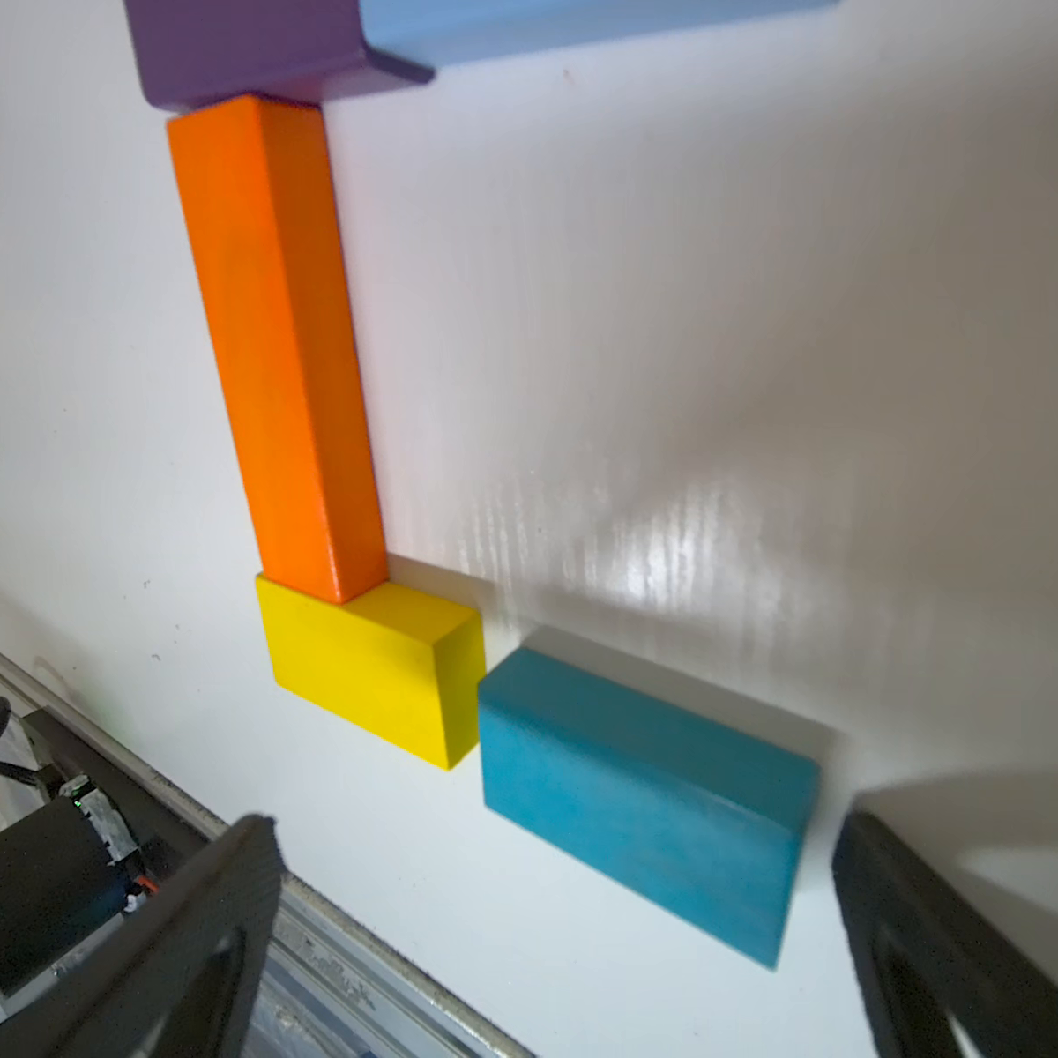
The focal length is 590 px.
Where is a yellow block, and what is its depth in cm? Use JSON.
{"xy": [372, 668], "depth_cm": 12.8}
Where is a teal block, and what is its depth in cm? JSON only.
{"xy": [639, 796], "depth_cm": 9.6}
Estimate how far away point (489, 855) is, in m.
0.148
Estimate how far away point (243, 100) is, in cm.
9.7
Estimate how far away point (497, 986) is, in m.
0.164
